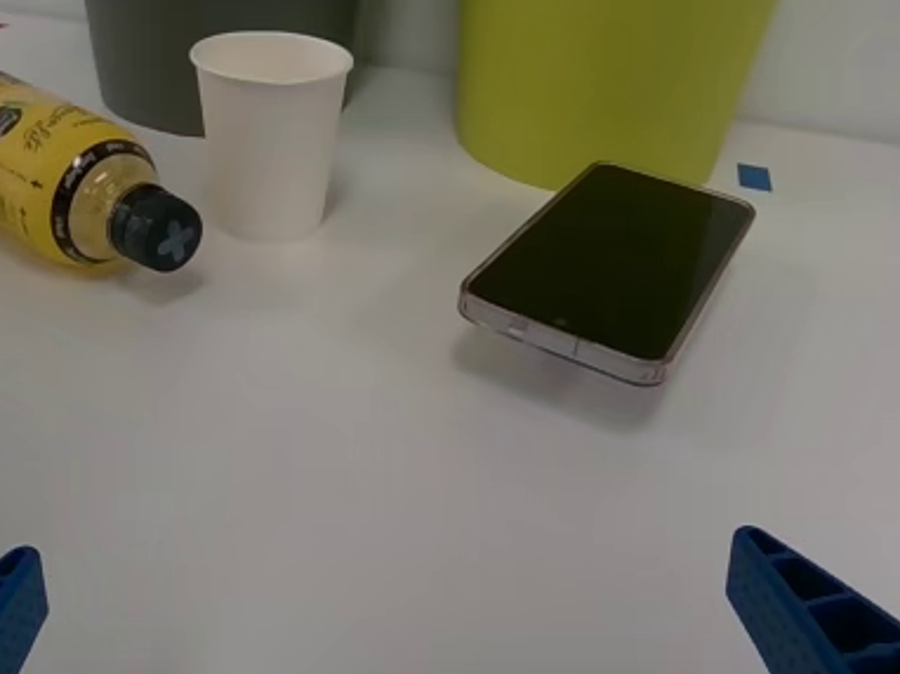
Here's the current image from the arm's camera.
Suppose a haze effect is added that grows stronger toward the bottom of the picture; which of the white paper cup or the dark phone looks hazier?

The dark phone.

A hand reaching in from which edge of the photo is more likely to knock the dark phone, left or right?

Right.

To close the gap between the yellow plastic bottle at pixel [8, 152] and the dark phone by moving only the dark phone, which way should the arm slide it in the image, right or left?

Left.

Quick one: tapping the yellow plastic bottle at pixel [8, 152] to move it farther from the white paper cup. left or right side, as seen in the image?

Right.

To reach the white paper cup from the image centre, should the gripper move away from or towards the image's left edge?

Towards.

